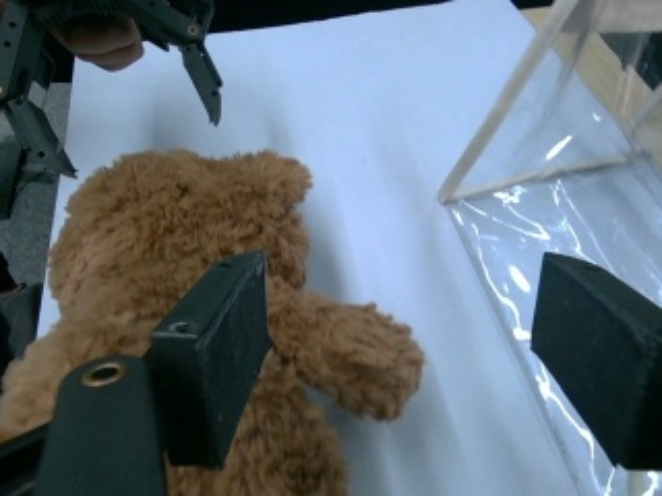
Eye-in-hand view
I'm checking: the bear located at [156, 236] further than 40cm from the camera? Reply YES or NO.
NO
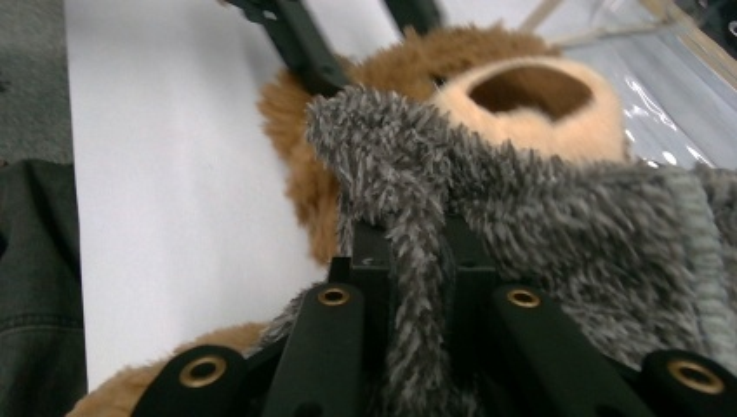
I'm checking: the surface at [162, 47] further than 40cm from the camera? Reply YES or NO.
NO
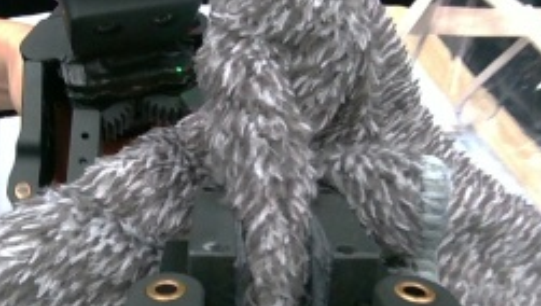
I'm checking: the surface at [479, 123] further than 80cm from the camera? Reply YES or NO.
NO
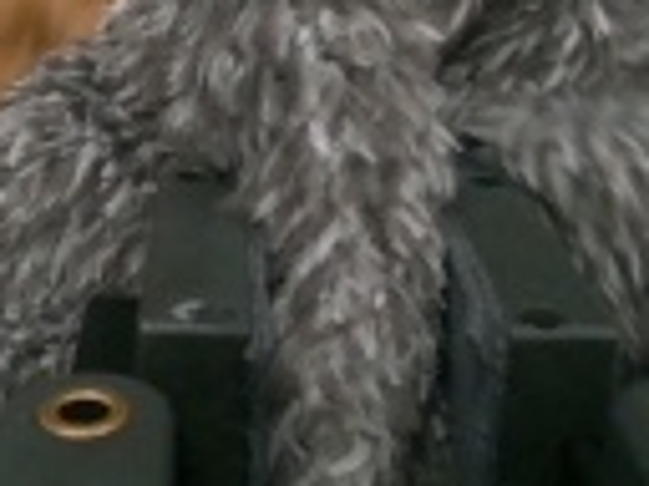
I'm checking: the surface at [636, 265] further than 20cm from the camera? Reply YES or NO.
NO
